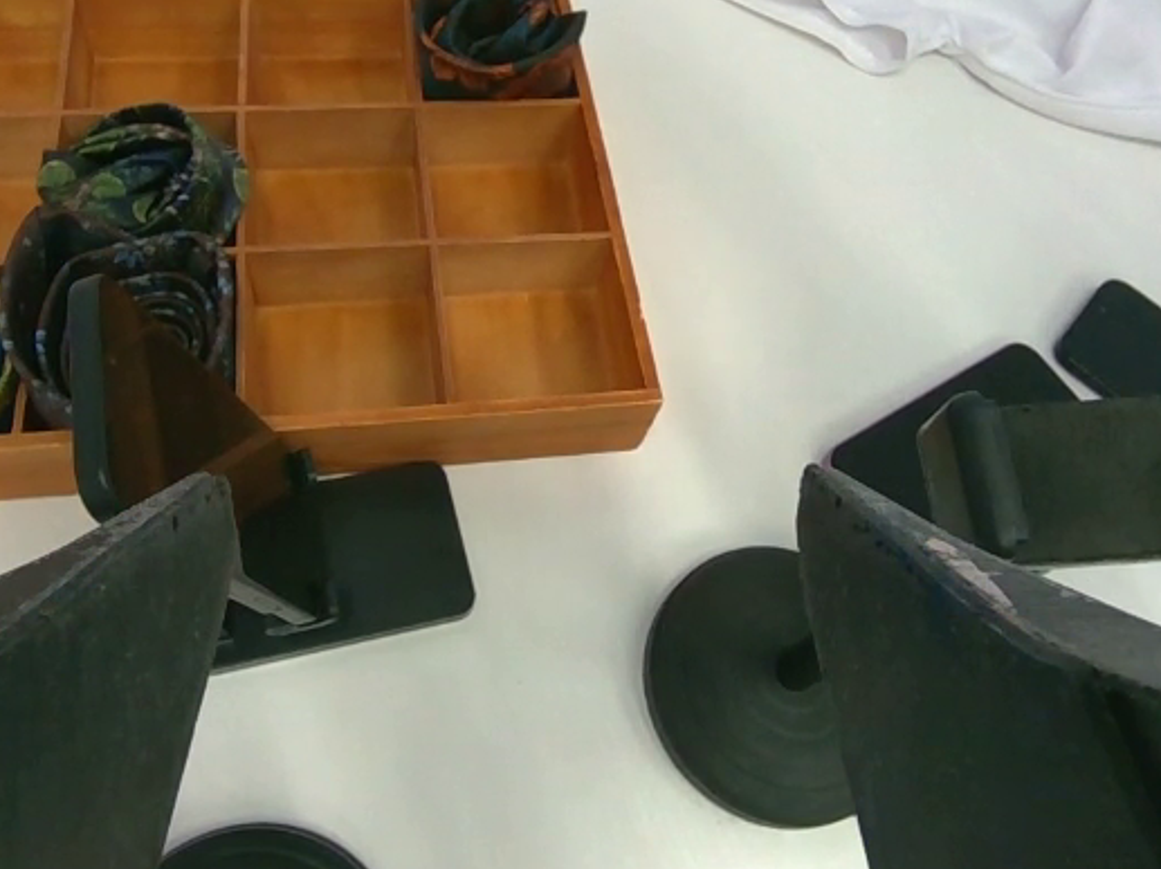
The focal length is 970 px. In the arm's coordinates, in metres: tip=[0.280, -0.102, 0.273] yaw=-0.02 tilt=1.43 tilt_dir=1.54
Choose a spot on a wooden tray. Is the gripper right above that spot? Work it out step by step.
Wooden tray: pixel (441, 310)
Where the gripper would land: (450, 776)
Error right in the image: about -0.013 m
Error up in the image: about 0.183 m
Image right, in the arm's axes = (cos(yaw), sin(yaw)) = (cos(-0.02), sin(-0.02)) = (1.000, -0.020)
Image up, in the arm's axes = (-sin(yaw), cos(yaw)) = (0.020, 1.000)
Move = error right * image right + error up * image up = -0.013 * (1.000, -0.020) + 0.183 * (0.020, 1.000) = (-0.009, 0.183) m
Target = tip + move = (0.280, -0.102) + (-0.009, 0.183) = (0.271, 0.081) m
Distance to move = sqrt((-0.009)^2 + 0.183^2) = 0.183 m
Lined up (within 0.02 m)? 0.183 >= 0.02, so no
